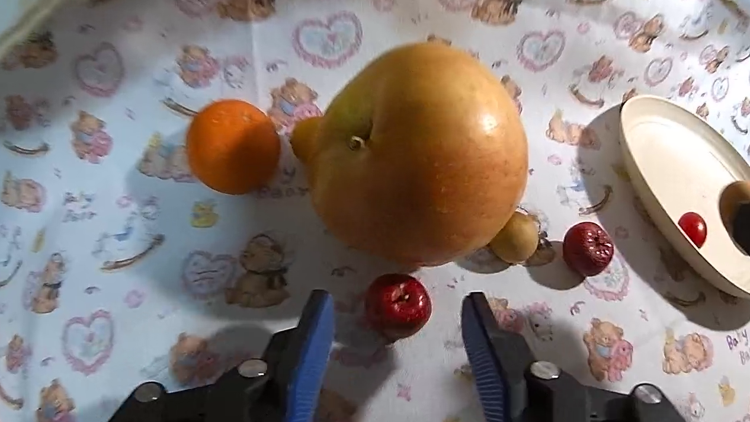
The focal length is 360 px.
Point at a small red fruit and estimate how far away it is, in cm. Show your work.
Position in the image: (397, 305)
Opposite edges: (375, 279), (418, 331)
Apparent span = sqrt((418 - 375)**2 + (331 - 279)**2) = 67 px
Real span ~ 2.6 cm
Distance = focal length * real span / apparent span = 360 * 2.6 / 67 = 14.0 cm
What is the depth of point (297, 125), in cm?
18.4
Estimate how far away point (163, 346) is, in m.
0.126
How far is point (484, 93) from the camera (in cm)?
10.9
